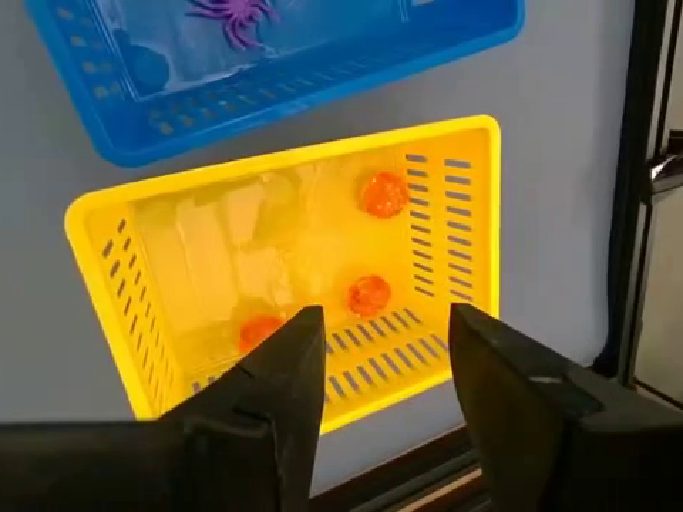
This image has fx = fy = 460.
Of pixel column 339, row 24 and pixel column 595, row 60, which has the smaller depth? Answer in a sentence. It looks like pixel column 339, row 24 is nearer.
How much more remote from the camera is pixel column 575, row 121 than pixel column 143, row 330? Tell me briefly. 4.2 inches farther.
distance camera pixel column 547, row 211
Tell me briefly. 11.1 inches from the camera.
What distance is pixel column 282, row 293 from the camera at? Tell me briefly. Somewhere near 8.7 inches.
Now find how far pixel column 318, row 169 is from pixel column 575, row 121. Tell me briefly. Estimated: 6.5 inches.
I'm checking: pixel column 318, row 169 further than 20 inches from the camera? No
